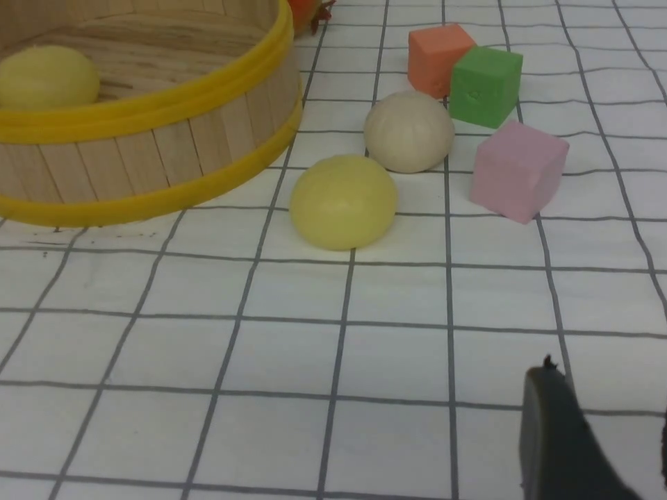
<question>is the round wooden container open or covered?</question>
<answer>open at the top</answer>
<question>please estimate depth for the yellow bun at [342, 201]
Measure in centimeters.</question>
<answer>The yellow bun at [342, 201] sits about 32.0 cm away.</answer>
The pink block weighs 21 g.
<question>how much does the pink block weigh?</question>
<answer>The pink block weighs 21 g.</answer>
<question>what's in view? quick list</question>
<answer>wooden container, blocks, roundish lumps, grid-lined surface, part of a dark gripper</answer>
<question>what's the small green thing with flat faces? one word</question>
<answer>block</answer>
